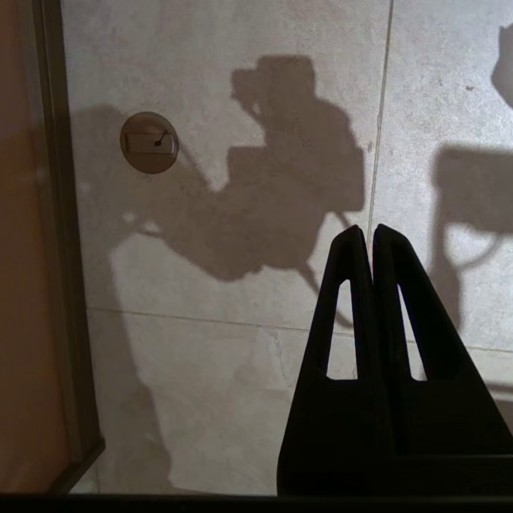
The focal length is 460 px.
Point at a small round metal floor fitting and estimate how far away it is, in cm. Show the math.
Position in the image: (147, 132)
Edges: (149, 112), (149, 173)
Apparent size = 173 − 112 = 61 px
True size ≈ 5.9 cm
Depth = focal length × true size / apparent size = 460 × 5.9 / 61 = 44.5 cm
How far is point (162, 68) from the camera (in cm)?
43.4
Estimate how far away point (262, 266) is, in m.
0.479
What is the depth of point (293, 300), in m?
0.487
